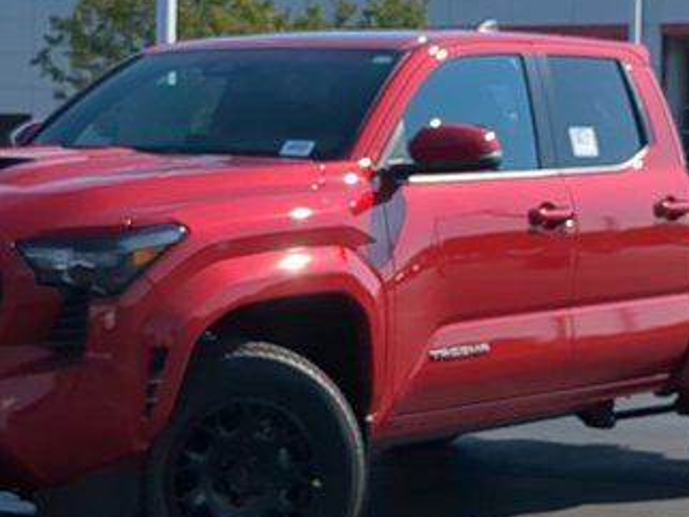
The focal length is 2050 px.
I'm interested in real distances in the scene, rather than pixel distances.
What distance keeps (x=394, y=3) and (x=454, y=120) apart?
146 feet

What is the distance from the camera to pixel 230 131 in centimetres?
778

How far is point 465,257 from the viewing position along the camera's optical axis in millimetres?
7653

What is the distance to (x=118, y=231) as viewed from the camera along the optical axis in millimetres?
6429

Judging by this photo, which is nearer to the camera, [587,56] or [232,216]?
[232,216]

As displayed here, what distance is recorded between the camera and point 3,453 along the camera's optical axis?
623cm

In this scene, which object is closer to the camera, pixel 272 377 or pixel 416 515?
pixel 272 377

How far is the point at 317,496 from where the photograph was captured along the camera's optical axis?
6899 mm

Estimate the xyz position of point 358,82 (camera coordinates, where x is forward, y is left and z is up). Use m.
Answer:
(7.76, -0.05, 0.67)

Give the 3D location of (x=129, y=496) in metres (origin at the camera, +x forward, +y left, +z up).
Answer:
(6.48, 0.68, -0.76)

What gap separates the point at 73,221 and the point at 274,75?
1.78 metres

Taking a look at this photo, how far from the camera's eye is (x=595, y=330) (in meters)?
8.34

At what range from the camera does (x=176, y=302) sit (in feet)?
21.3

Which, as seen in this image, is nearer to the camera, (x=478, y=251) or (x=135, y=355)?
(x=135, y=355)

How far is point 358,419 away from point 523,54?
75.3 inches

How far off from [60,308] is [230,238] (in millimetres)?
657

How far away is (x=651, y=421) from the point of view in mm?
12281

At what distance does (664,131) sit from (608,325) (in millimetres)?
1110

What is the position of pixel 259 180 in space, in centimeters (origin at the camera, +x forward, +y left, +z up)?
(697, 29, 27)

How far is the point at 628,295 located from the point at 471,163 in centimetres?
140

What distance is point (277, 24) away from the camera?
49786mm
